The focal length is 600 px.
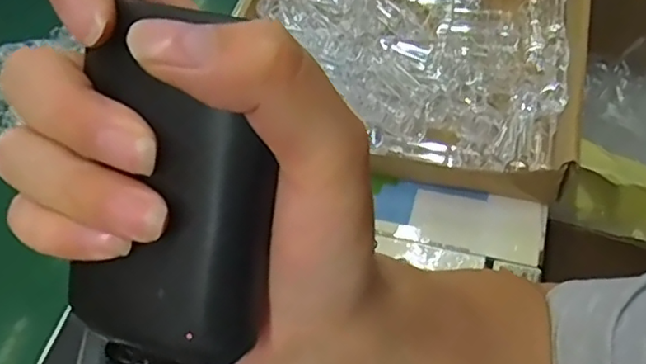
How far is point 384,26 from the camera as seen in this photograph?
55.5cm

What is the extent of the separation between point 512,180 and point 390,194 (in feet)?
0.330

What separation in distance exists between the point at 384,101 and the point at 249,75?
0.354 meters

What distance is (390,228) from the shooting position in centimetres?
47.1

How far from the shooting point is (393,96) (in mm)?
469

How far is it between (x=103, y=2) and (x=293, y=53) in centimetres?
5.0

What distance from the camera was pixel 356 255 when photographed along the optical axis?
15.7cm

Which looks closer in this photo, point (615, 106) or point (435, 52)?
point (435, 52)

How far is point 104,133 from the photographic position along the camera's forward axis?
0.146 metres

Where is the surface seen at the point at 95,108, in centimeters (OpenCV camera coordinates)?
(-5.3, -1.7, 14.8)

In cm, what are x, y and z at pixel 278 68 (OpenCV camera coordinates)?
(-0.9, -2.3, 12.6)

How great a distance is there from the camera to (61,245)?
0.512ft

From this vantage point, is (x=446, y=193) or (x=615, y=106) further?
(x=615, y=106)

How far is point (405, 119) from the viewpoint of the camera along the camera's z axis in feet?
1.542

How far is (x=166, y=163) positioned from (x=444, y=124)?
349mm

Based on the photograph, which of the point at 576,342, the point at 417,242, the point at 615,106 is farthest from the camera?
the point at 615,106

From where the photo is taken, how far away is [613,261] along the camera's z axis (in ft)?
1.812

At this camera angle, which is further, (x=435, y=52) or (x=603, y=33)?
(x=603, y=33)

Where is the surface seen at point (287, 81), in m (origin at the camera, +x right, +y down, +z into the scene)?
(-0.007, -0.021, 0.128)

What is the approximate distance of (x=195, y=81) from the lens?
127mm

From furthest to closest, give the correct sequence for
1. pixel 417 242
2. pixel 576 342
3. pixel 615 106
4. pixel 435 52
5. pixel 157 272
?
pixel 615 106
pixel 435 52
pixel 417 242
pixel 576 342
pixel 157 272

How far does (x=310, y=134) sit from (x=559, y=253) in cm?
50.0

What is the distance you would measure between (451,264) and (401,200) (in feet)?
0.216
